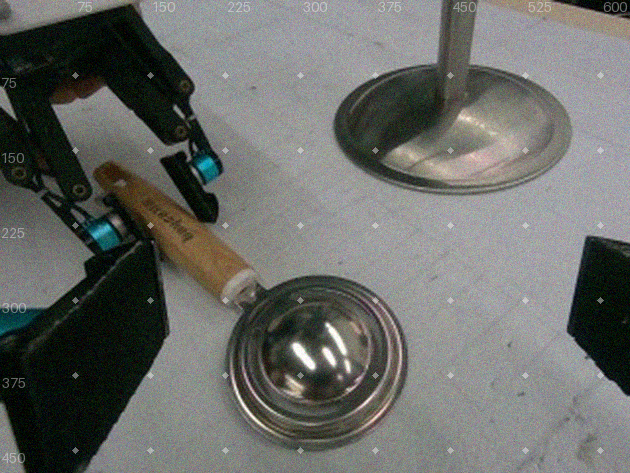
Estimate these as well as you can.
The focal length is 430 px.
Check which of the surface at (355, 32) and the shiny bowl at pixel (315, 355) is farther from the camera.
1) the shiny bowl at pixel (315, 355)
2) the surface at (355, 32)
2) the surface at (355, 32)
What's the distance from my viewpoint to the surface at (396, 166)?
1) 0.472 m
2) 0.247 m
2) 0.247 m
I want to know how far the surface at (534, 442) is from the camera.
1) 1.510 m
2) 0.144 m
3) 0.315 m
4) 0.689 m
2) 0.144 m
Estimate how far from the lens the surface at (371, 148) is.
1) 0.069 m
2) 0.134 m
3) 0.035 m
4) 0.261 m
4) 0.261 m
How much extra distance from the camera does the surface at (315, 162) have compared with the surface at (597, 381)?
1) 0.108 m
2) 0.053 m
1) 0.108 m
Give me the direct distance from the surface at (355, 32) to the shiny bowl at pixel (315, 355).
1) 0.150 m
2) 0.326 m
2) 0.326 m
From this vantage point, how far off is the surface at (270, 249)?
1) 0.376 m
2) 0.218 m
2) 0.218 m
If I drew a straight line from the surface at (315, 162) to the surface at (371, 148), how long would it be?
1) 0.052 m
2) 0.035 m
2) 0.035 m
